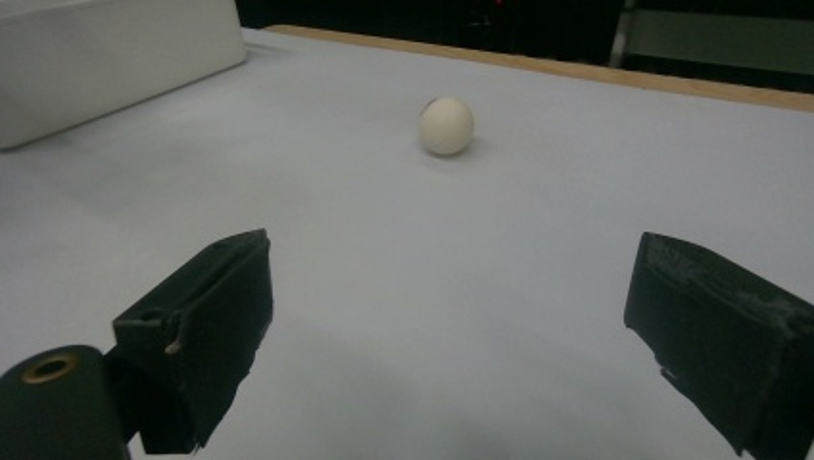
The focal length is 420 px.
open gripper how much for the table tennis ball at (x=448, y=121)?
3.7 cm
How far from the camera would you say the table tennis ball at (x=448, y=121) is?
28.0 cm
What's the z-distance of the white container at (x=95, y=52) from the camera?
36.9 cm
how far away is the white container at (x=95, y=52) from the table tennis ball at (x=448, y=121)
32.9 cm
